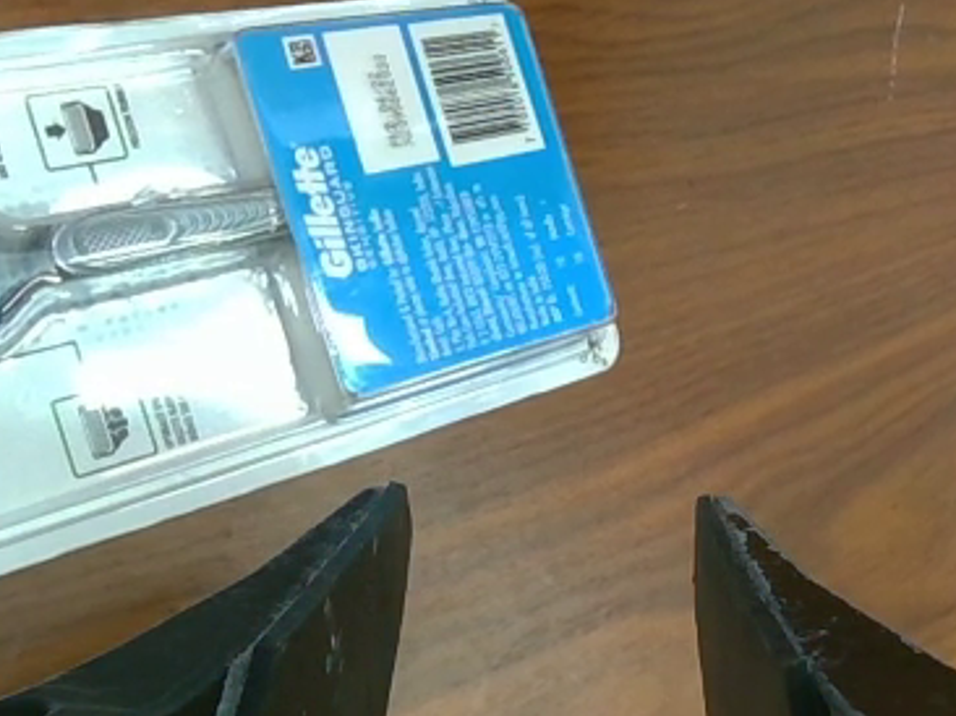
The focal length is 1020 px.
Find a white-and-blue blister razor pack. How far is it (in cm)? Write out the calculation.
Location: (97, 280)
Endpoints: (37, 32), (195, 508)
Size in the image = sqrt((195 - 37)**2 + (508 - 32)**2) = 502 px
Real size ~ 10.4 cm
Depth = focal length * real size / size in the image = 1020 * 10.4 / 502 = 21.1 cm
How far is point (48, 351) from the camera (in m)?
0.20
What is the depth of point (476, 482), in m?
0.24
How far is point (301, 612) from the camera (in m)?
0.10
